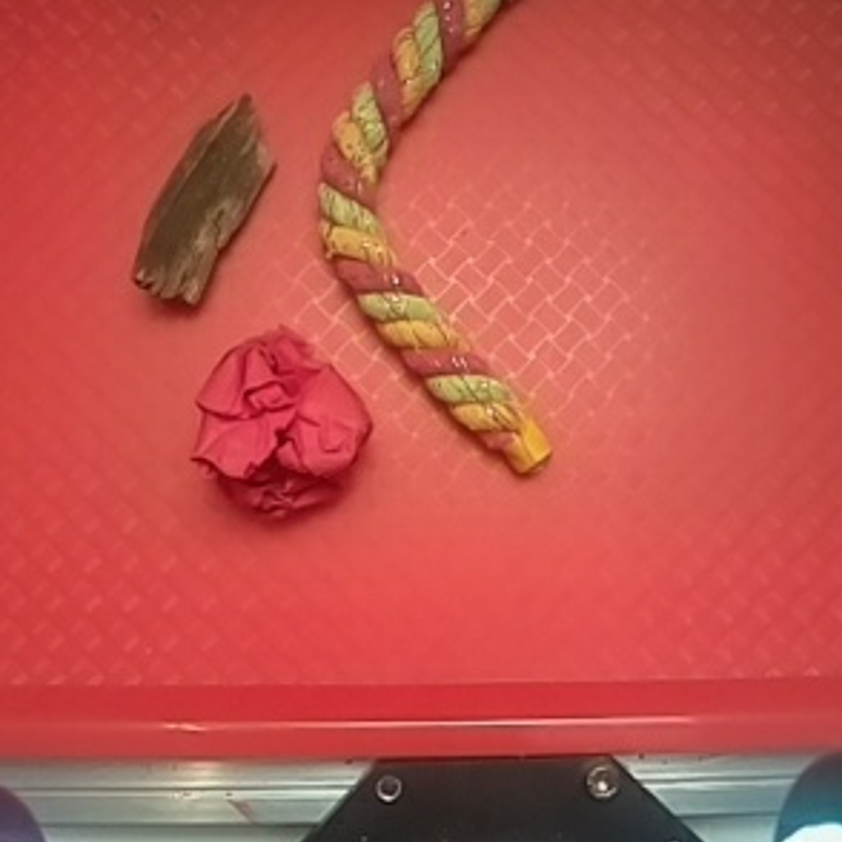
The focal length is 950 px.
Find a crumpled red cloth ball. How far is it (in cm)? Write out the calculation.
Location: (284, 428)
Edge pixels: (220, 486), (335, 371)
Apparent size = √((335 − 220)² + (486 − 371)²) = 163 px
Real size ≈ 4.3 cm
Distance from the camera = focal length × real size ÷ apparent size = 950 × 4.3 ÷ 163 = 25.1 cm
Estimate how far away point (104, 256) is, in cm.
28.6
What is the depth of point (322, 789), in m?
0.276
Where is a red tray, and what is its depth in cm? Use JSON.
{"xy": [382, 705], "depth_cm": 26.9}
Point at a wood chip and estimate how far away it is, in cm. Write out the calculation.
Location: (210, 204)
Edge pixels: (152, 297), (257, 109)
Apparent size = √((257 − 152)² + (297 − 109)²) = 215 px
Real size ≈ 6.5 cm
Distance from the camera = focal length × real size ÷ apparent size = 950 × 6.5 ÷ 215 = 28.7 cm
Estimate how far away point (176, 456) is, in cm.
28.2
